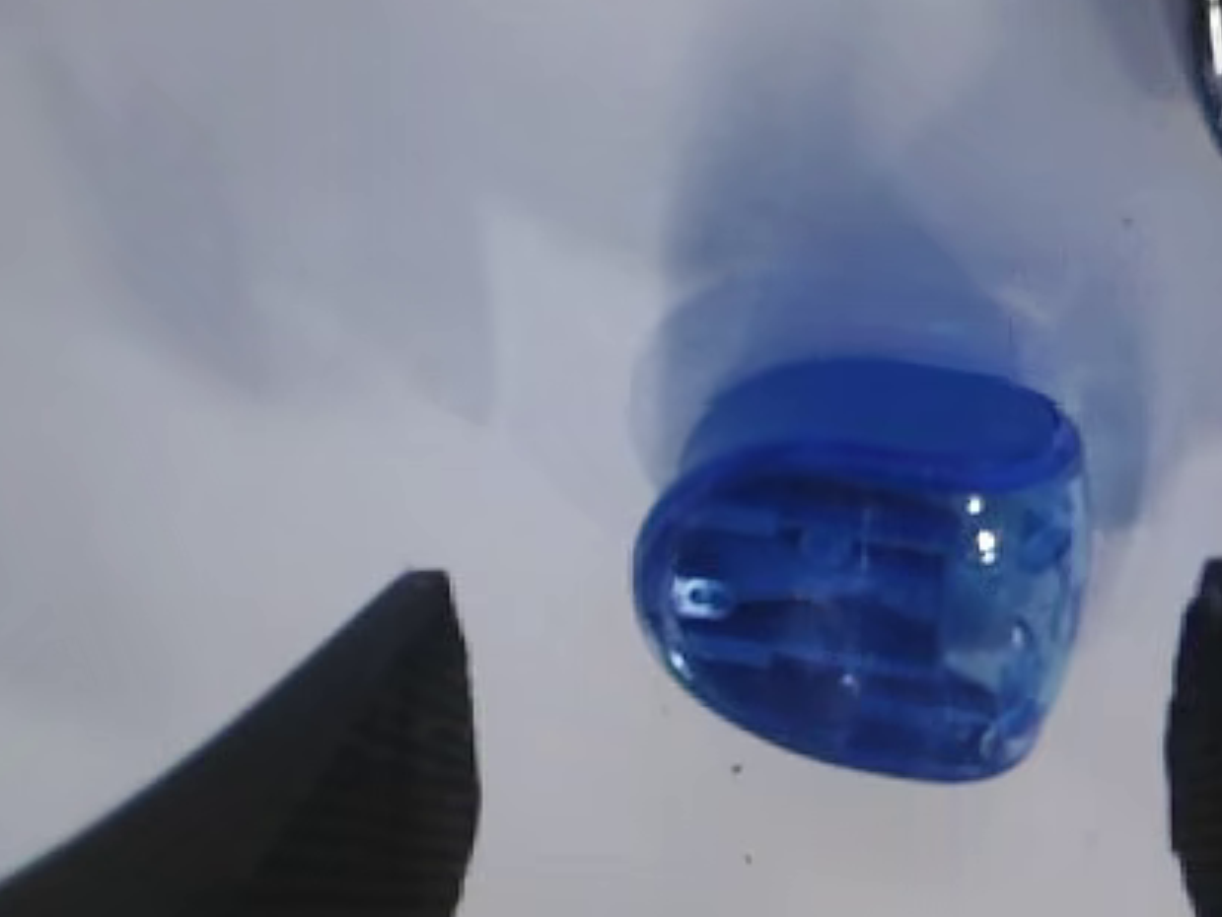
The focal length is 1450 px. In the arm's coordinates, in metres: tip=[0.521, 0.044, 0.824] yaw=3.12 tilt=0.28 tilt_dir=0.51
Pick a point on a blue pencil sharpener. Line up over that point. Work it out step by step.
Blue pencil sharpener: at (865, 581)
Going straight down, the gripper lands at: (824, 562)
Error right in the image ≈ 0.004 m
Error up in the image ≈ -0.002 m
Image right, in the arm's axes = (cos(yaw), sin(yaw)) = (cos(3.12), sin(3.12)) = (-1.000, 0.022)
Image up, in the arm's axes = (-sin(yaw), cos(yaw)) = (-0.022, -1.000)
Move = error right · image right + error up · image up = 0.004 · (-1.000, 0.022) + (-0.002) · (-0.022, -1.000) = (-0.004, 0.002) m
New position = tip + move = (0.521, 0.044) + (-0.004, 0.002) = (0.517, 0.046) m
Distance to move = √((-0.004)² + 0.002²) = 0.004 m
Lined up already (within 0.02 m)? 0.004 < 0.02, so yes
